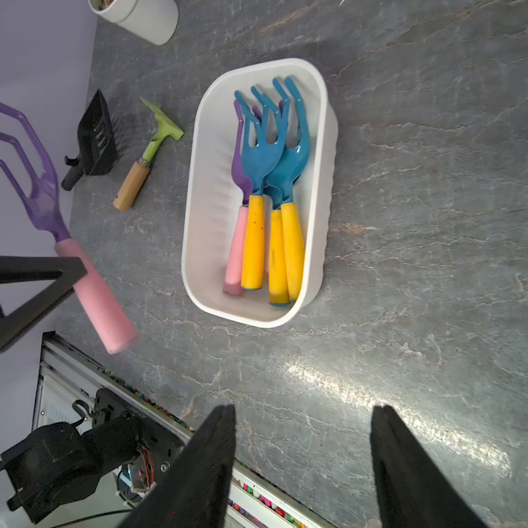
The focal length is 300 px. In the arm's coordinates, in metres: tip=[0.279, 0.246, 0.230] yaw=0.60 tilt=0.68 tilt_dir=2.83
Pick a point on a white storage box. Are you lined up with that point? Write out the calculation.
White storage box: pixel (210, 192)
Going straight down, the gripper lands at: (400, 325)
Error right in the picture ≈ -0.212 m
Error up in the picture ≈ 0.139 m
Picture right, in the arm's axes = (cos(yaw), sin(yaw)) = (cos(0.60), sin(0.60)) = (0.825, 0.565)
Picture up, in the arm's axes = (-sin(yaw), cos(yaw)) = (-0.565, 0.825)
Move = error right × picture right + error up × picture up = -0.212 × (0.825, 0.565) + 0.139 × (-0.565, 0.825) = (-0.253, -0.005) m
Goal = tip + move = (0.279, 0.246) + (-0.253, -0.005) = (0.026, 0.241) m
Distance to move = √((-0.253)² + (-0.005)²) = 0.253 m
Lined up (within 0.02 m)? 0.253 ≥ 0.02, so no
